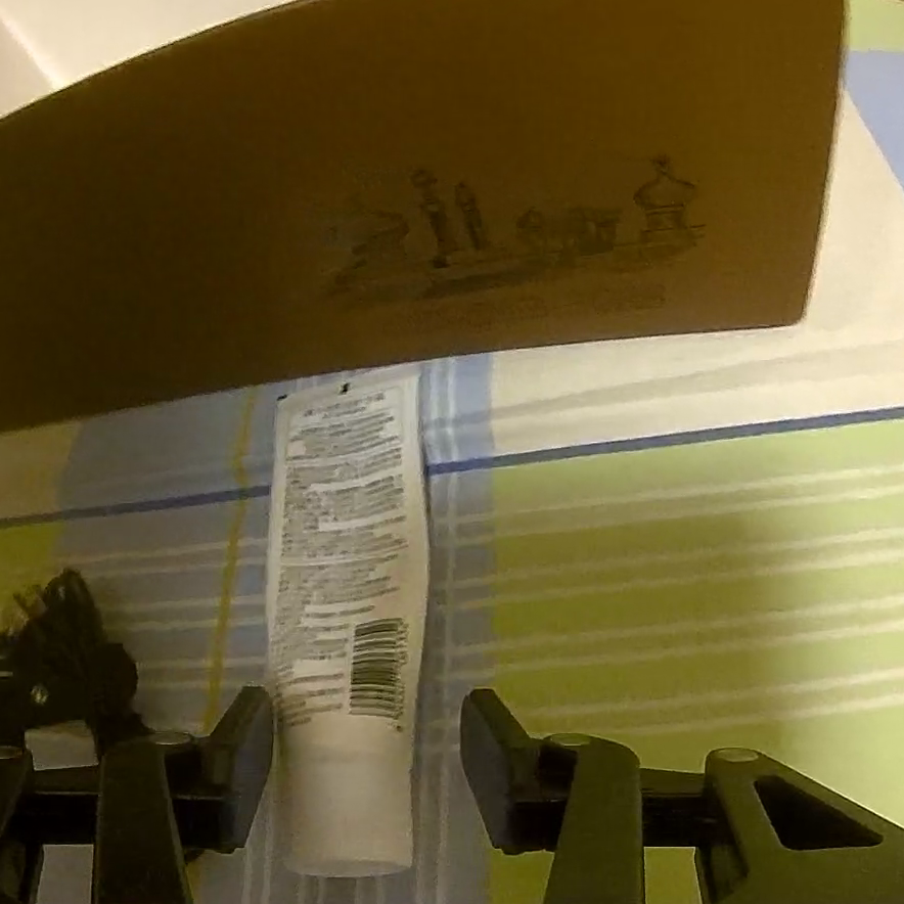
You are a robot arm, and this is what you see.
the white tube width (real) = 1.2 inches
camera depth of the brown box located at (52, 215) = 6.6 inches
